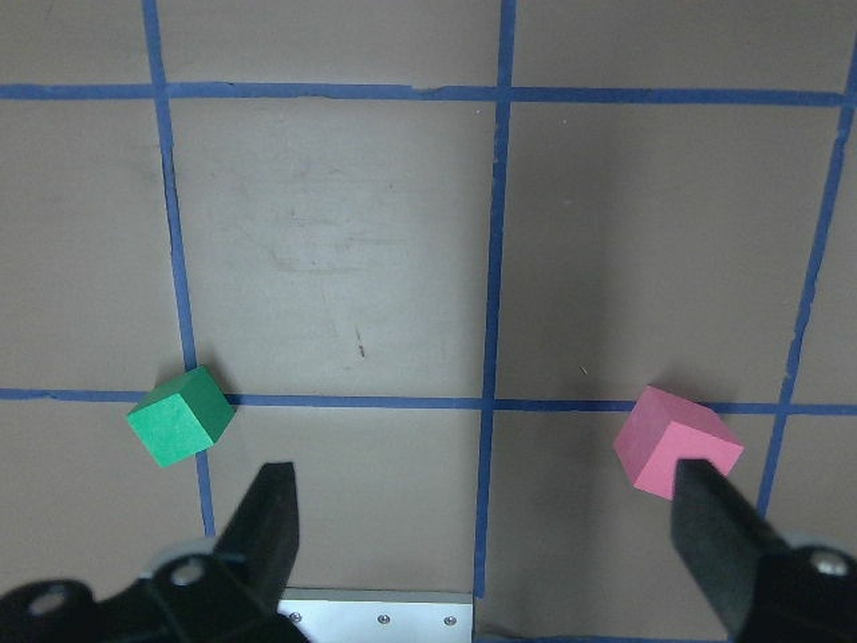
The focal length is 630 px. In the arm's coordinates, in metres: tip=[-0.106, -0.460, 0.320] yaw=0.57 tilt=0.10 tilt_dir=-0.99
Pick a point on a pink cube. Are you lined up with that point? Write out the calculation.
Pink cube: pixel (667, 429)
Where the gripper would land: (463, 240)
Error right in the image: about 0.144 m
Error up in the image: about -0.128 m
Image right, in the arm's axes = (cos(yaw), sin(yaw)) = (cos(0.57), sin(0.57)) = (0.842, 0.540)
Image up, in the arm's axes = (-sin(yaw), cos(yaw)) = (-0.540, 0.842)
Move = error right * image right + error up * image up = 0.144 * (0.842, 0.540) + (-0.128) * (-0.540, 0.842) = (0.190, -0.030) m
Goal = tip + move = (-0.106, -0.460) + (0.190, -0.030) = (0.084, -0.490) m
Distance to move = sqrt(0.190^2 + (-0.030)^2) = 0.192 m
Lined up (within 0.02 m)? 0.192 >= 0.02, so no
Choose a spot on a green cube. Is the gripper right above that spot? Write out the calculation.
Green cube: pixel (185, 414)
Where the gripper would land: (463, 240)
Error right in the image: about -0.204 m
Error up in the image: about -0.114 m
Image right, in the arm's axes = (cos(yaw), sin(yaw)) = (cos(0.57), sin(0.57)) = (0.842, 0.540)
Image up, in the arm's axes = (-sin(yaw), cos(yaw)) = (-0.540, 0.842)
Move = error right * image right + error up * image up = -0.204 * (0.842, 0.540) + (-0.114) * (-0.540, 0.842) = (-0.110, -0.206) m
Goal = tip + move = (-0.106, -0.460) + (-0.110, -0.206) = (-0.216, -0.666) m
Distance to move = sqrt((-0.110)^2 + (-0.206)^2) = 0.234 m
Lined up (within 0.02 m)? 0.234 >= 0.02, so no
